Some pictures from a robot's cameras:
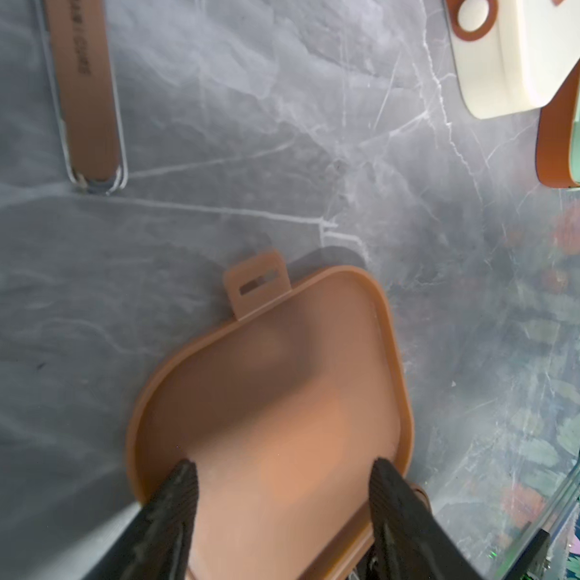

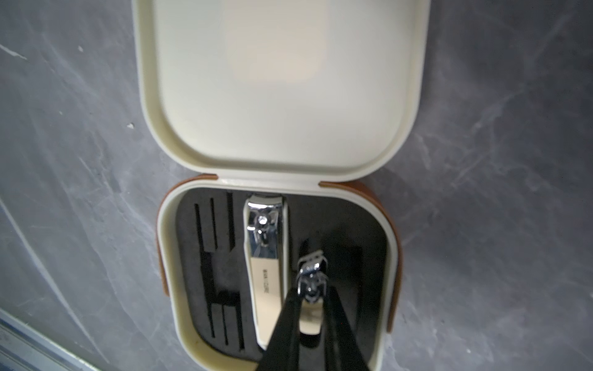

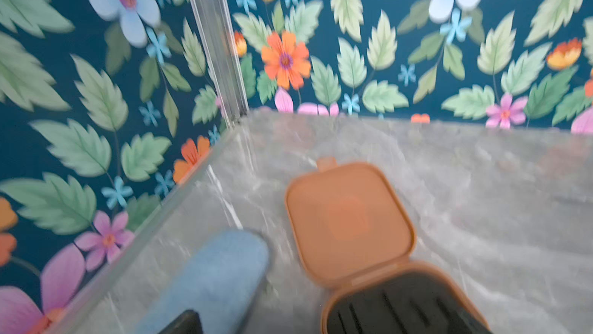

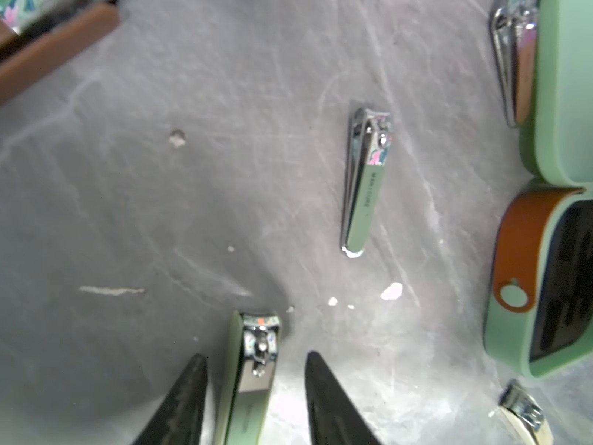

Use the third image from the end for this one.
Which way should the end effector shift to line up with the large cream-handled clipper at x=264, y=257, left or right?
left
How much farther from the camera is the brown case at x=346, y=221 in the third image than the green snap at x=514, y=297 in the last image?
3.5 inches
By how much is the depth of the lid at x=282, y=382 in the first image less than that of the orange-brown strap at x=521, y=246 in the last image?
0.9 inches
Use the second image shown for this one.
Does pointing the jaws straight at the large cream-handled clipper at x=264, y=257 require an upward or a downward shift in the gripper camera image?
up
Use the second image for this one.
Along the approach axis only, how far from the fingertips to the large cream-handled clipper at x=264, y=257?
about 0.3 inches
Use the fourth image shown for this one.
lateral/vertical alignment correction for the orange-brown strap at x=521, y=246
5.7 inches to the right and 0.6 inches up
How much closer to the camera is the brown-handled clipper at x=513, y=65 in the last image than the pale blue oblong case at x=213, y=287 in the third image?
2.4 inches
